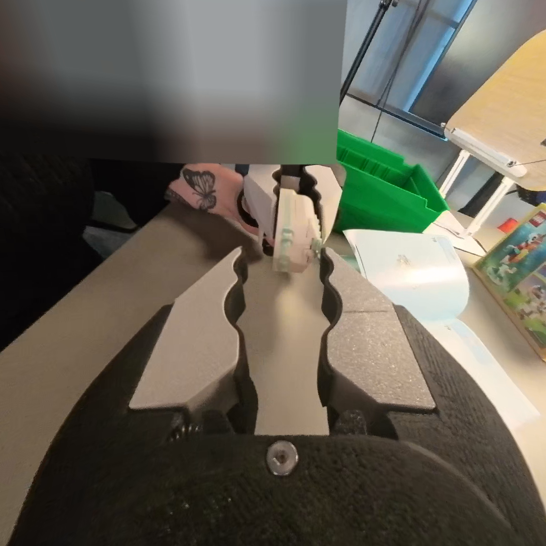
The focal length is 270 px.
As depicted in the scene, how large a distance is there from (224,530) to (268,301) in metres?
0.230

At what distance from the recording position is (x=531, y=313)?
0.364 m

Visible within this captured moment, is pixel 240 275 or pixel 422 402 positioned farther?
pixel 240 275

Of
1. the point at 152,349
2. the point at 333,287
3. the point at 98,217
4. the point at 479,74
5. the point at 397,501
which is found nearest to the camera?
the point at 397,501

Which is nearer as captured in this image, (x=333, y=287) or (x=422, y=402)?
(x=422, y=402)

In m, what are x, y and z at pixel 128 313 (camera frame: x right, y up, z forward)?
(-0.115, -0.032, 0.218)

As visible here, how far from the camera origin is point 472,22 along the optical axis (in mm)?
1025

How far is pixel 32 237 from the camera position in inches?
8.62

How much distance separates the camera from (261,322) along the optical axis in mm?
250

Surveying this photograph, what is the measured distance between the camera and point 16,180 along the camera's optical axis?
0.668 ft

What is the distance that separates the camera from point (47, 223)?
230 millimetres

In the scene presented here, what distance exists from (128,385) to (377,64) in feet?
9.857

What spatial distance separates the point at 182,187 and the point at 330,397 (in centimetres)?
33.1

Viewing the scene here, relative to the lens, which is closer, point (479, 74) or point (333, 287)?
point (333, 287)

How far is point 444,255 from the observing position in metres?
0.337

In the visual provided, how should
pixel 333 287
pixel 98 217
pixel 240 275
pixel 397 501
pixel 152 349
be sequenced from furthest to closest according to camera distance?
pixel 98 217 > pixel 240 275 > pixel 333 287 > pixel 152 349 > pixel 397 501

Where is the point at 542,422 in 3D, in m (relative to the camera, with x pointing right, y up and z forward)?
(0.281, -0.155, 0.262)

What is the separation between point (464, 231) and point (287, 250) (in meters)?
0.580

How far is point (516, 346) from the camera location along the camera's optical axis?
0.345 m

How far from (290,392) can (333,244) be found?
0.244 m

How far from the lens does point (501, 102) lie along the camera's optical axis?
20.20 inches

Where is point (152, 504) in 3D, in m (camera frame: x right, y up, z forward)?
(-0.020, -0.039, 0.045)

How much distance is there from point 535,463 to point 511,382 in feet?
0.284
